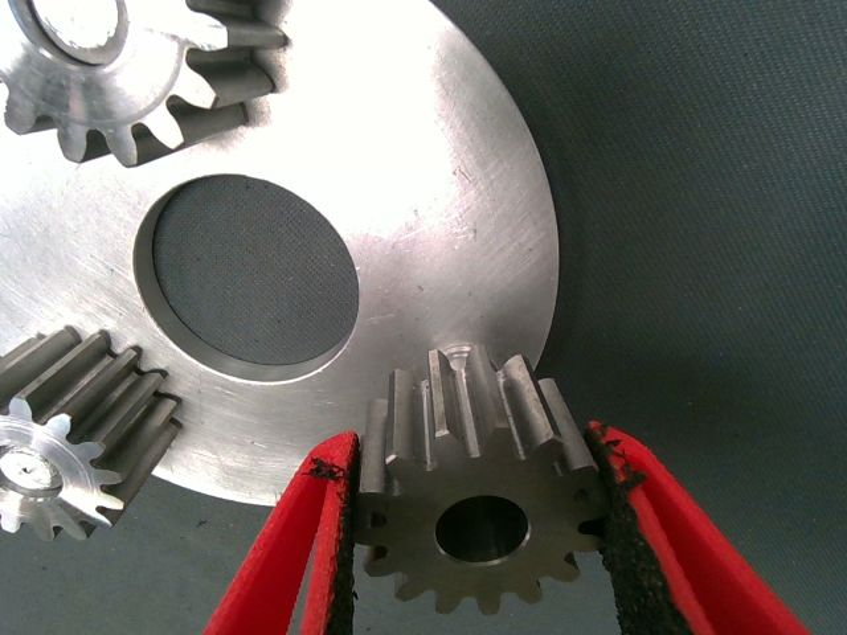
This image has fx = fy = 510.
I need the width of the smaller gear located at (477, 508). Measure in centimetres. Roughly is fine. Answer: 4 centimetres
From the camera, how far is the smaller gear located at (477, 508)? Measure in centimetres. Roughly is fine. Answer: 9 centimetres
